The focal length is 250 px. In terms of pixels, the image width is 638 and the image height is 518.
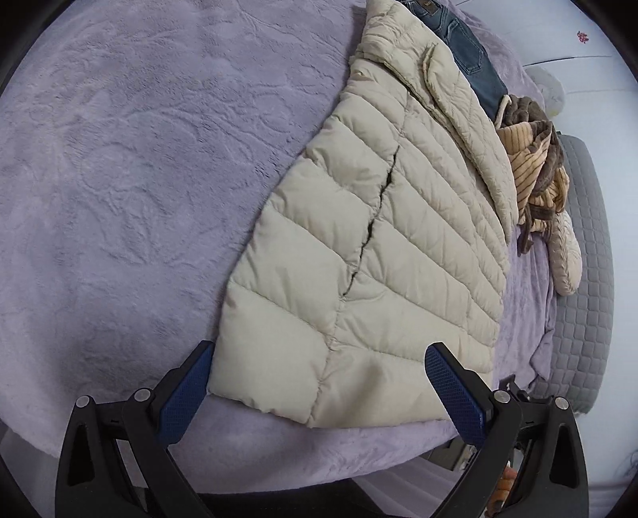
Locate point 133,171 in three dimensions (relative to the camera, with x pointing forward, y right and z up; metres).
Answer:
(0.087, -0.092, 0.049)

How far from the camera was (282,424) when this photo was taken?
0.12m

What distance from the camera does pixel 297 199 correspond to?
0.404 ft

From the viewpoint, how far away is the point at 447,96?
0.21 m

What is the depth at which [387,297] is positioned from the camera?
0.15 metres

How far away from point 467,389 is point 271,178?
14.1 cm

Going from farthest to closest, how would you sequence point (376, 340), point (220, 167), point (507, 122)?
point (507, 122) > point (376, 340) > point (220, 167)

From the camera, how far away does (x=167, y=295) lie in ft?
0.32

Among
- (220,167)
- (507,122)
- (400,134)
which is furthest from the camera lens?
(507,122)

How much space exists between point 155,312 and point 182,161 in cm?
7.6

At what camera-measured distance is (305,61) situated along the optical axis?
0.479 feet

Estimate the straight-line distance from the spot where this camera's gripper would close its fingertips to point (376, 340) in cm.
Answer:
3.4

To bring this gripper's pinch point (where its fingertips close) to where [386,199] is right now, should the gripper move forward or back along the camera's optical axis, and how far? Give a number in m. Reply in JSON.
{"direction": "forward", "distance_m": 0.023}

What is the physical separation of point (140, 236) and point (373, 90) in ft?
0.64

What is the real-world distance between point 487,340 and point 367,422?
262 millimetres

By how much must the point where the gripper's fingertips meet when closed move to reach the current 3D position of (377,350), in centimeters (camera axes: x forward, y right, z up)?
(0.8, 3.3, -1.3)

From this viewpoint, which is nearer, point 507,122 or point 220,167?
point 220,167

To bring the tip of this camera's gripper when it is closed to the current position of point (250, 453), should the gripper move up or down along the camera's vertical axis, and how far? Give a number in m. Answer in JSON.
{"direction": "down", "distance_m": 0.068}

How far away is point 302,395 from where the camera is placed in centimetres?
10.6

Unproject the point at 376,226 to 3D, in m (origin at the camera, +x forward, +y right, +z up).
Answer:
(0.147, 0.034, 0.027)

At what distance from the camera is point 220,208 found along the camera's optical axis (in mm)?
115

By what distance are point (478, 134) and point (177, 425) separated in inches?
15.61

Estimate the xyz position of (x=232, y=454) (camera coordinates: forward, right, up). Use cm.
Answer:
(10.1, -4.9, -10.1)

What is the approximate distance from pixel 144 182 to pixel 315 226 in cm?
9.2

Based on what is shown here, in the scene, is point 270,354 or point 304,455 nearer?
point 270,354

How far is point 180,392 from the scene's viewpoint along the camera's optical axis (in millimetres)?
69

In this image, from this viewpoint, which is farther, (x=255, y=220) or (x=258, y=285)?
(x=255, y=220)
